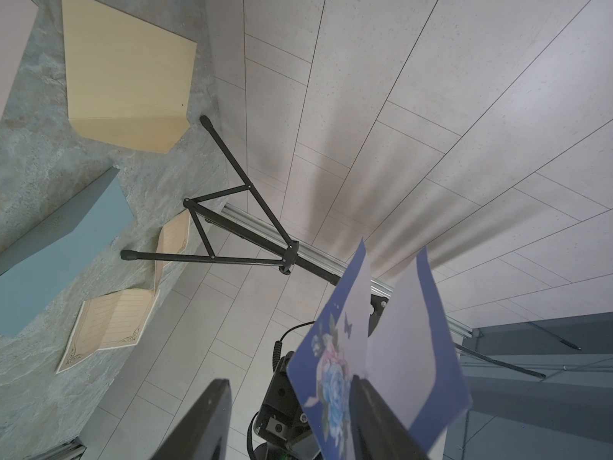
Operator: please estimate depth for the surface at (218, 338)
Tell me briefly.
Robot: Approximately 74.2 cm.
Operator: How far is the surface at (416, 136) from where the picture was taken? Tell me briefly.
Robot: About 45.9 cm.
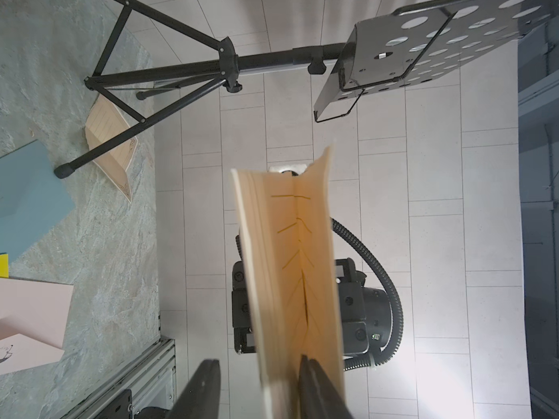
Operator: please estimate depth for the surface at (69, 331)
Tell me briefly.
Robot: Approximately 41.0 cm.
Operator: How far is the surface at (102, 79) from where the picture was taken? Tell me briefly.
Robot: About 45.4 cm.
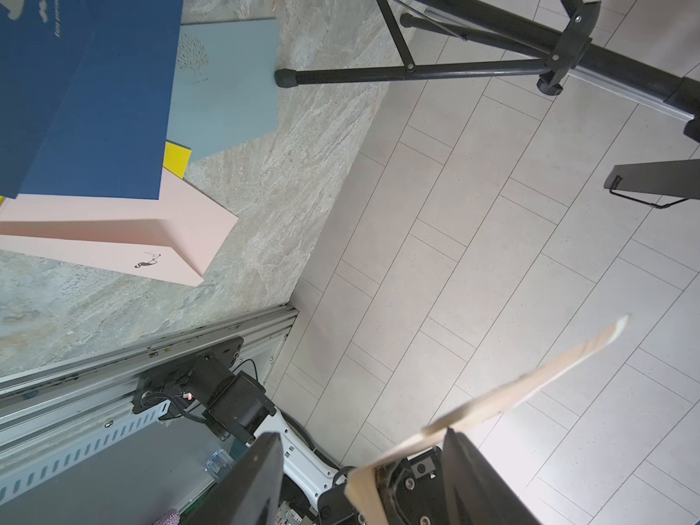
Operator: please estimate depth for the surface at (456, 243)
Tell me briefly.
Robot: Approximately 64.5 cm.
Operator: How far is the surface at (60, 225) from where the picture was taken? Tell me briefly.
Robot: About 25.3 cm.
